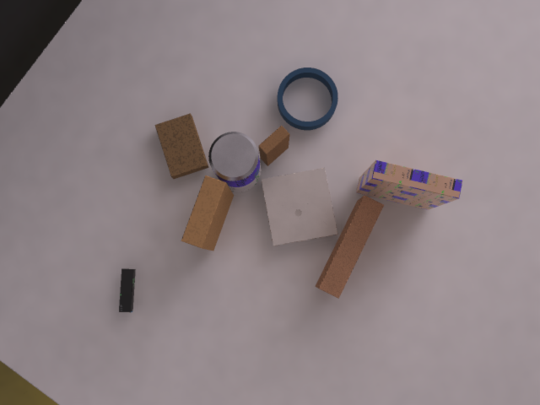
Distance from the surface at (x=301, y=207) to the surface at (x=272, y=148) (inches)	4.4
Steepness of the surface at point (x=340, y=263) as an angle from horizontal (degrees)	0
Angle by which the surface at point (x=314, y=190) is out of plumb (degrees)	90
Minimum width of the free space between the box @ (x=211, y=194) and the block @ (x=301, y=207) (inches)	1.8
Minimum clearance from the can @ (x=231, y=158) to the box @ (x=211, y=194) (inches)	0.2
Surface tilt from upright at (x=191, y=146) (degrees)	90
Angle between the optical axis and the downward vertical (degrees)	6
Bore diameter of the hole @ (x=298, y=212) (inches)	0.4
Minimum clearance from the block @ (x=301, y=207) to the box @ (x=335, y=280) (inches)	0.2
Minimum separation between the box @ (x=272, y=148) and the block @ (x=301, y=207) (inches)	0.8
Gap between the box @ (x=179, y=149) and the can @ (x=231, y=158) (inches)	0.5
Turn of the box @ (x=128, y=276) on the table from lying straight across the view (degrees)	88
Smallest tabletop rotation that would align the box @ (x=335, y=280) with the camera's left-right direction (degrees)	63
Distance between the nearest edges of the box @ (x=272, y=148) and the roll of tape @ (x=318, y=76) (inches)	1.1
